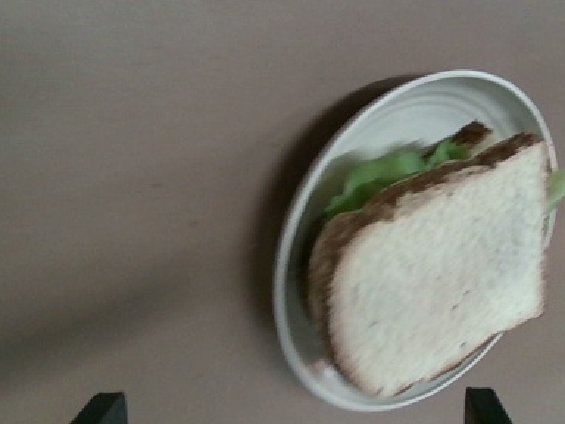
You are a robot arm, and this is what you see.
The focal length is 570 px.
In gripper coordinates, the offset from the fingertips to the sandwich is 2.4 in to the right, 0.6 in up and 4.6 in forward.
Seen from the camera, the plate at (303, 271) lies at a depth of 11.4 in.
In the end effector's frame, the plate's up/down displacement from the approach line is 0.3 in up.
